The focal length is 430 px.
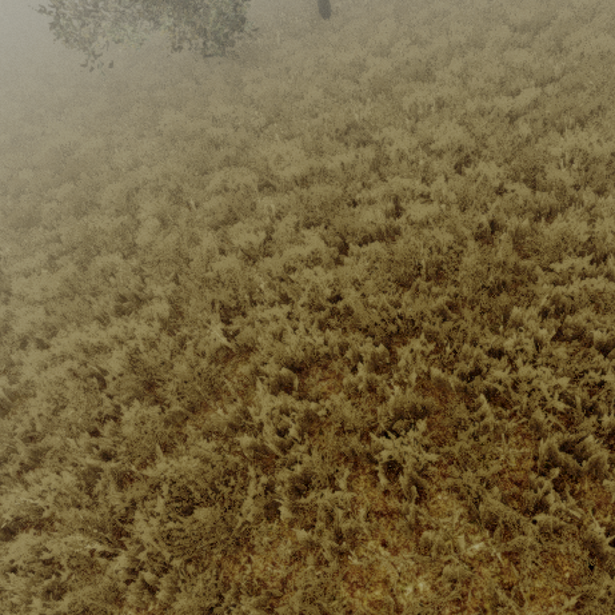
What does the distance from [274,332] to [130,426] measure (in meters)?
1.95

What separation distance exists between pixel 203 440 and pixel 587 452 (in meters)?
3.71

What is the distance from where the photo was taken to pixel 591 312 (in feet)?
14.6

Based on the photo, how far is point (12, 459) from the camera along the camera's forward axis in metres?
5.45

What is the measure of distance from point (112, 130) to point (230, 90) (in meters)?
3.82

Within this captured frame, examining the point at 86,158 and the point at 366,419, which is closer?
the point at 366,419

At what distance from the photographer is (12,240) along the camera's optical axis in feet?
32.1

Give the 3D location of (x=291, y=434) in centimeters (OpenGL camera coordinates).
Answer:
(-15, -132, -439)

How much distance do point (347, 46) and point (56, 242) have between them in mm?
9669

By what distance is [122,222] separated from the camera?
30.2 feet

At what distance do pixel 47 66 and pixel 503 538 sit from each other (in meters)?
28.5

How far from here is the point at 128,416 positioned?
4961 mm

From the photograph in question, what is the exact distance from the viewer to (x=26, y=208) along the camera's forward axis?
9.98m

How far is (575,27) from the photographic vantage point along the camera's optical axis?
9.00 m

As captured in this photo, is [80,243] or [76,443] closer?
[76,443]

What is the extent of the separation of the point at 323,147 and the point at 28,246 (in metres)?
6.08

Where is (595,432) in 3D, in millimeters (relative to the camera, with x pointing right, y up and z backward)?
(2736, -1190, -3714)

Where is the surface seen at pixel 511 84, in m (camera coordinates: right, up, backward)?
(4.18, 4.51, -8.58)

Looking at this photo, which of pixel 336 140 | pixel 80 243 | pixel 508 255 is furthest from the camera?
pixel 336 140

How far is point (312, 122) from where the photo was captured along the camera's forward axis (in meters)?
9.65

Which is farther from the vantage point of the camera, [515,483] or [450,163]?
[450,163]

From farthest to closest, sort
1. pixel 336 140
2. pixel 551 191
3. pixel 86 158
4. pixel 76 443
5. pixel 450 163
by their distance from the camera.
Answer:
pixel 86 158, pixel 336 140, pixel 450 163, pixel 551 191, pixel 76 443

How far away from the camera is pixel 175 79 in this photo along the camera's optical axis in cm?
1528
